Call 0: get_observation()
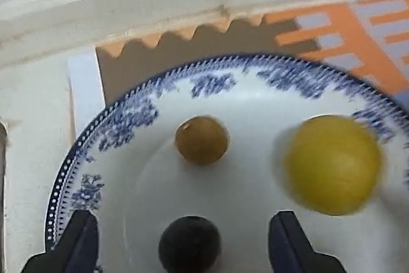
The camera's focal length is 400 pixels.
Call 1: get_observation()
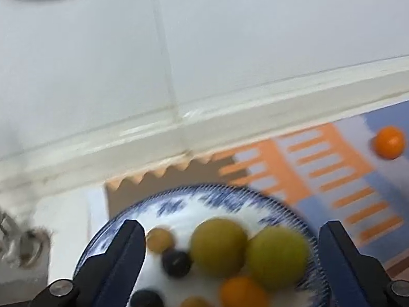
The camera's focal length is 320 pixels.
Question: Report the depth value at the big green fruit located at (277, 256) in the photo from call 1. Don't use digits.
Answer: Twenty-two centimetres.

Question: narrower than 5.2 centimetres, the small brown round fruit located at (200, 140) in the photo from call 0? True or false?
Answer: True.

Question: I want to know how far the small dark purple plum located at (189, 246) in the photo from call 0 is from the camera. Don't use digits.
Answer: Seventeen centimetres.

